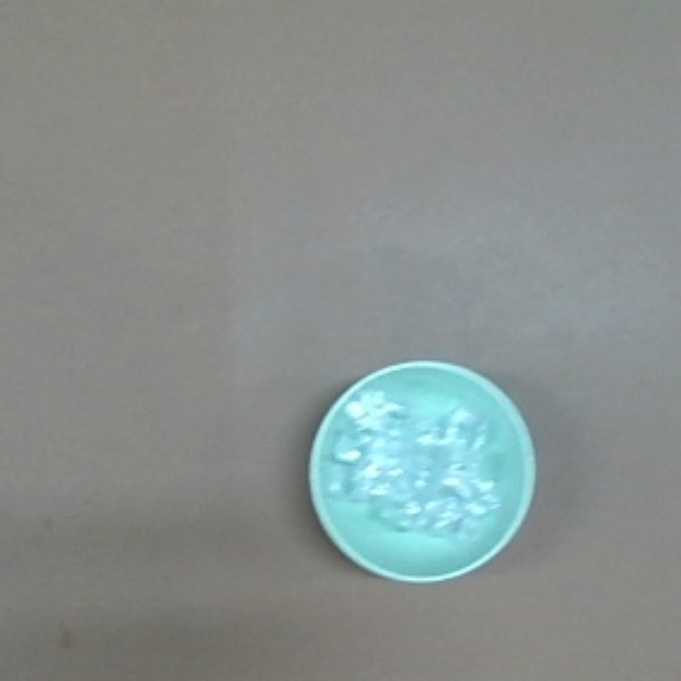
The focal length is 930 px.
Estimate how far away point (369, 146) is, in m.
0.601
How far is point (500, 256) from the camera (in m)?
0.608
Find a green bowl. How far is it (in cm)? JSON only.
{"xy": [431, 388], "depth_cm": 59.3}
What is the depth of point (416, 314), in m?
0.610
